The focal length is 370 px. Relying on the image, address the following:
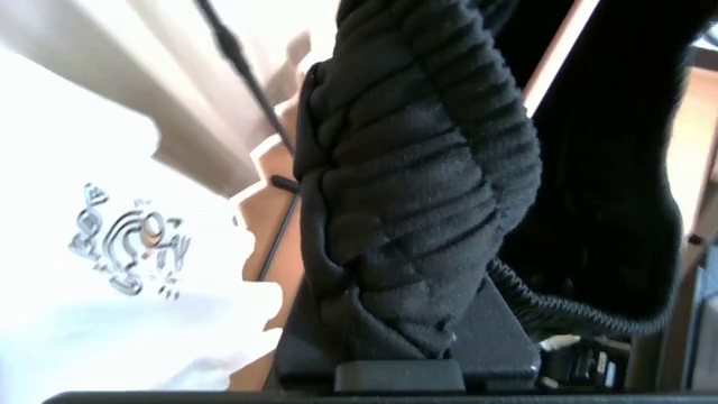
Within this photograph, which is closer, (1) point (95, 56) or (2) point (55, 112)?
(2) point (55, 112)

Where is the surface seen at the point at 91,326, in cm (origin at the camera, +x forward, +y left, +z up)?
(37.9, 27.3, -13.0)

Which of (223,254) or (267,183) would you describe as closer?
(223,254)

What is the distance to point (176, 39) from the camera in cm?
86.0

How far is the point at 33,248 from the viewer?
1.196ft

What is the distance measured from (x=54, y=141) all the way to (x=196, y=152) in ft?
1.897

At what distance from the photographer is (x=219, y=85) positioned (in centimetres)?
105.3

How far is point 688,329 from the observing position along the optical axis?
13.23 inches

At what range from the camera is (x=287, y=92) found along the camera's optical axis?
1.388m

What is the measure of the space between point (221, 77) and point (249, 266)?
24.47 inches

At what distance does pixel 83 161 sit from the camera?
48.5cm

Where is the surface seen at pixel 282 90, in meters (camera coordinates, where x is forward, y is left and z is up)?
(1.338, 0.263, 0.401)

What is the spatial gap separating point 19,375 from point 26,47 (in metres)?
0.529

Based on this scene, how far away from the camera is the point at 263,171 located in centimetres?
139.1

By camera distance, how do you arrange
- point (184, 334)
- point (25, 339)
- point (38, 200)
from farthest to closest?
point (184, 334) > point (38, 200) > point (25, 339)

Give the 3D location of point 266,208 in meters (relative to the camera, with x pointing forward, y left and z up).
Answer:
(1.344, 0.321, -0.026)

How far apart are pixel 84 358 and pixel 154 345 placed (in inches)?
4.10

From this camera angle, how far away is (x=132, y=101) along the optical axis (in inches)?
29.90

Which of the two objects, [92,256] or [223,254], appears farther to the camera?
[223,254]

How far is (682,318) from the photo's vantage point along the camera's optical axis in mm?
344

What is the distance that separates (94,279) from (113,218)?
0.117 metres

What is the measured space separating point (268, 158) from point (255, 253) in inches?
14.25

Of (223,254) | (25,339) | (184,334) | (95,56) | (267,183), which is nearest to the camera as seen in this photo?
(25,339)
